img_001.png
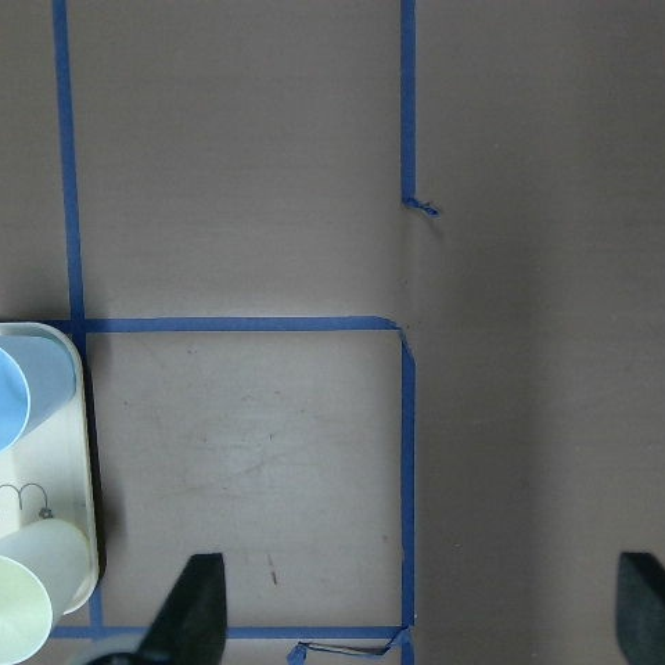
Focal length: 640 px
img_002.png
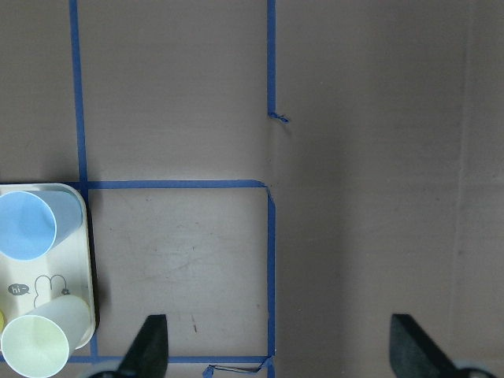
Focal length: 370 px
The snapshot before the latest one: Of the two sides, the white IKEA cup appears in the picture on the left.
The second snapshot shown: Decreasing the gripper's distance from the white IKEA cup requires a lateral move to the left.
